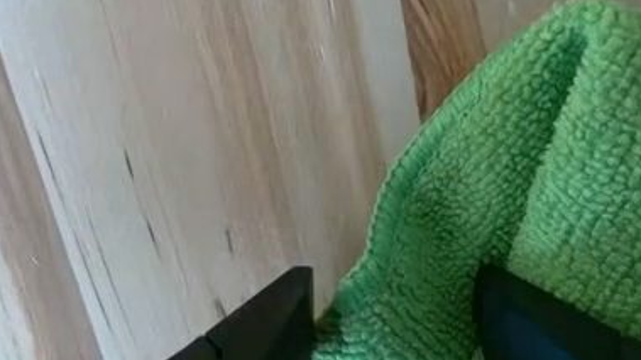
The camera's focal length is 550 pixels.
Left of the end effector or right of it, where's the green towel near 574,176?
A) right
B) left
A) right
